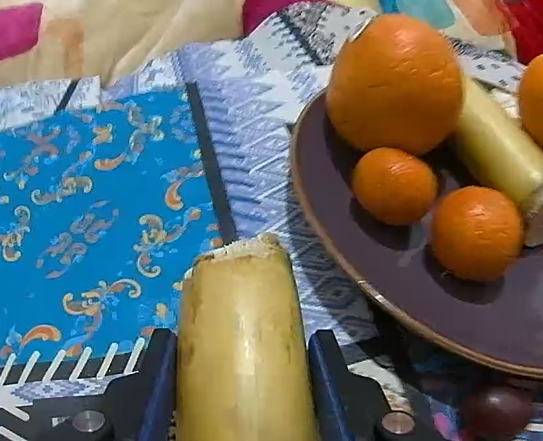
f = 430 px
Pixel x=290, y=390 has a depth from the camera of 0.098 metres.
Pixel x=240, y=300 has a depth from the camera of 0.110 metres.
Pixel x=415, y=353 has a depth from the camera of 0.140 metres.
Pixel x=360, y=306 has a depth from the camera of 0.152 metres.
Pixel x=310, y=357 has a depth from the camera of 0.112 metres.
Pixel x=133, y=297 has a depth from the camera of 0.151 metres.
